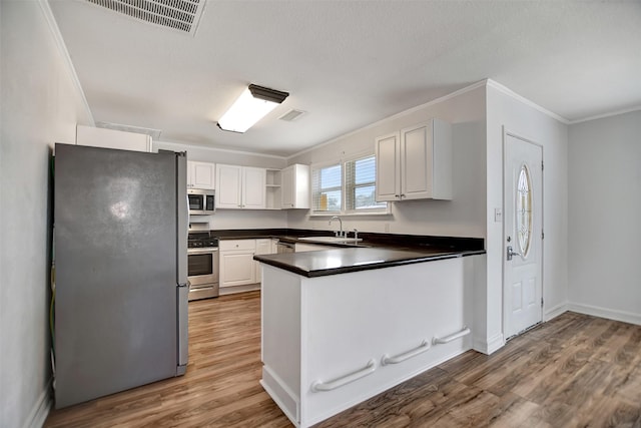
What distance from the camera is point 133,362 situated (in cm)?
208

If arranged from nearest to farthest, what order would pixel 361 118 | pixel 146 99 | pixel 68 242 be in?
pixel 68 242
pixel 146 99
pixel 361 118

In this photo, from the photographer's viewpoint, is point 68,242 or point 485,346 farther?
point 485,346

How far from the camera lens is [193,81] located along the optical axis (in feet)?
8.72

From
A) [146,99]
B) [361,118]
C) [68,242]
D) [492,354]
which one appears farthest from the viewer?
[361,118]

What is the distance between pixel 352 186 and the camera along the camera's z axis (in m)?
4.44

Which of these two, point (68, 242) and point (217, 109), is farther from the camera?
point (217, 109)

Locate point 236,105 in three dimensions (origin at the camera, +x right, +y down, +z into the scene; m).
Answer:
(-0.89, -1.15, 3.12)

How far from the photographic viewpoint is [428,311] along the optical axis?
2.35 metres

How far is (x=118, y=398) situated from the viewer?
1.99 metres

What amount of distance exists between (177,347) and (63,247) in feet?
3.41

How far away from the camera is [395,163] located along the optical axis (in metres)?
3.17

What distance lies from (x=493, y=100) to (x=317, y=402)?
289 cm

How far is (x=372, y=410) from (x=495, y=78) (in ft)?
9.35

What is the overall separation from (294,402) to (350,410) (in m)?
0.37

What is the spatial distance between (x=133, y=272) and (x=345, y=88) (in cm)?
238

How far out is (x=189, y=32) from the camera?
1.96 m

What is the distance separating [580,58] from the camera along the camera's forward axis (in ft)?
7.47

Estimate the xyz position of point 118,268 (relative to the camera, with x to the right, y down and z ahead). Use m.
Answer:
(-1.40, 0.37, 2.03)

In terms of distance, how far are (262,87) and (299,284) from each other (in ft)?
6.52

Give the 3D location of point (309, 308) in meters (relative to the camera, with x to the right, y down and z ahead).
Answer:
(-0.06, 0.56, 1.74)

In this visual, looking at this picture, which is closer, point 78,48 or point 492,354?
point 78,48

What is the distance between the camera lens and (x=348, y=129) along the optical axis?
13.9 ft
